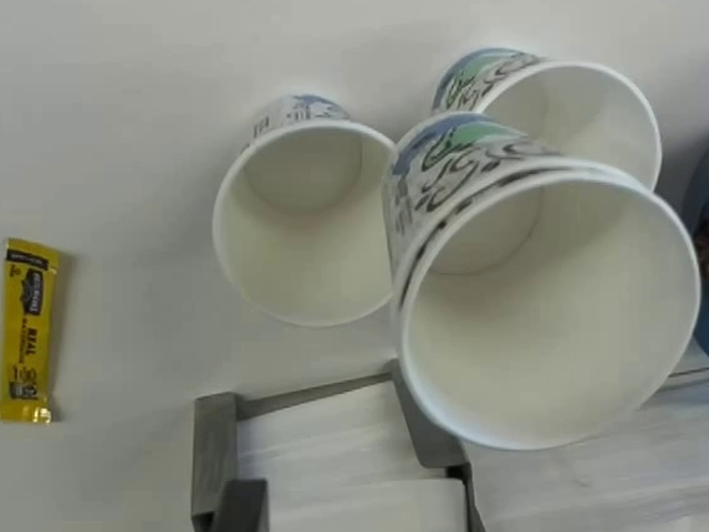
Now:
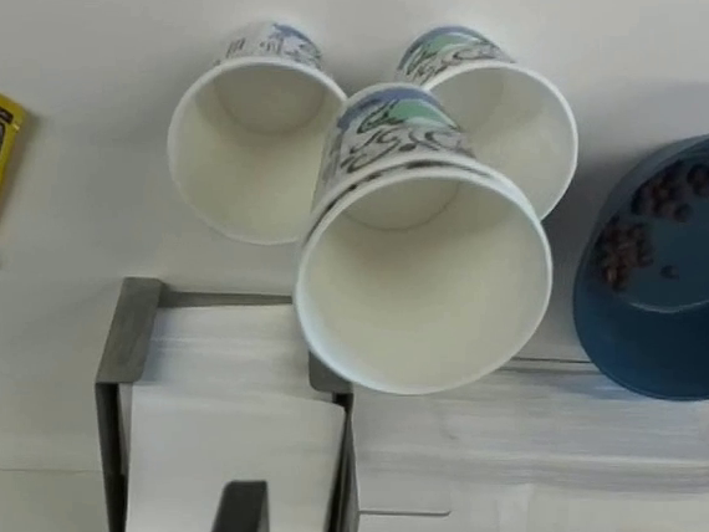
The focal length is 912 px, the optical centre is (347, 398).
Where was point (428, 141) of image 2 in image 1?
[510, 154]
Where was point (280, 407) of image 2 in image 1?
[390, 495]
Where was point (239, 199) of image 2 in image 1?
[300, 284]
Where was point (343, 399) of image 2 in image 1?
[458, 471]
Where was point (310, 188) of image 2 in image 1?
[380, 248]
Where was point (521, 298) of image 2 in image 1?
[659, 306]
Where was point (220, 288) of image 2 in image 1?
[297, 386]
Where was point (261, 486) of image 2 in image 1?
on the gripper
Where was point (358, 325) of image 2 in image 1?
[474, 382]
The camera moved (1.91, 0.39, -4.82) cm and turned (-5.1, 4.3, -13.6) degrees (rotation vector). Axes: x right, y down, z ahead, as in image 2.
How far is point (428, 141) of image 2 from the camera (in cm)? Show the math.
Match in image 1: (510, 154)
Lens distortion: small
With the camera's turn undone = (510, 154) rotated by (5.1, -4.3, 13.6) degrees = (507, 107)
Disparity in x = 507 - 428 = 79 px
Pixels from centre = 507 - 347 = 160 px
Depth = (focal length × move right - pixels from centre × move ahead) / disparity = (912 × 1.91 - 160 × (-4.82)) / 79 = (1741.92 - (-771.2)) / 79 = 2513.12 / 79 = 31.8 cm
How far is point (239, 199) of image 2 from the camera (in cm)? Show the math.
Match in image 1: (300, 284)
Lens distortion: small
With the camera's turn undone = (300, 284) rotated by (5.1, -4.3, 13.6) degrees = (269, 184)
Disparity in x = 269 - 239 = 30 px
Pixels from centre = 269 - 347 = -78 px
Depth = (focal length × move right - pixels from centre × move ahead) / disparity = (912 × 1.91 - (-78) × (-4.82)) / 30 = (1741.92 - 375.96) / 30 = 1365.96 / 30 = 45.5 cm
